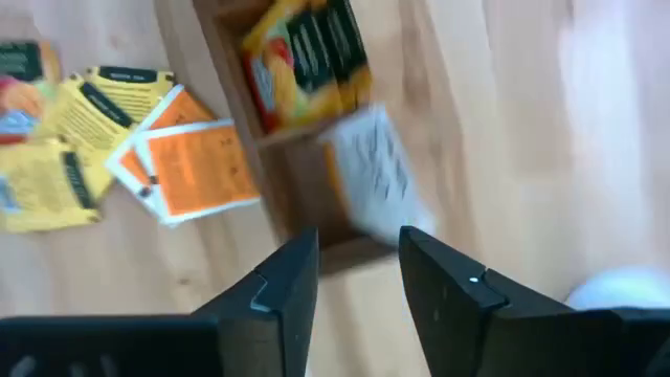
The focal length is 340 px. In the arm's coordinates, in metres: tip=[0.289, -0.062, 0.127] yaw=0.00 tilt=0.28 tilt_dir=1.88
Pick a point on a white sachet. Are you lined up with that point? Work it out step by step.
White sachet: pixel (374, 172)
Where the gripper would land: (364, 208)
Offset right in the picture ~ 0.004 m
Offset up in the picture ~ 0.021 m
Picture right, in the arm's axes = (cos(yaw), sin(yaw)) = (cos(0.00), sin(0.00)) = (1.000, 0.000)
Picture up, in the arm's axes = (-sin(yaw), cos(yaw)) = (0.000, 1.000)
Move = offset right * picture right + offset up * picture up = 0.004 * (1.000, 0.000) + 0.021 * (0.000, 1.000) = (0.004, 0.021) m
Goal = tip + move = (0.289, -0.062) + (0.004, 0.021) = (0.293, -0.041) m
Distance to move = sqrt(0.004**2 + 0.021**2) = 0.021 m
Lined up (within 0.02 m)? 0.021 >= 0.02, so no
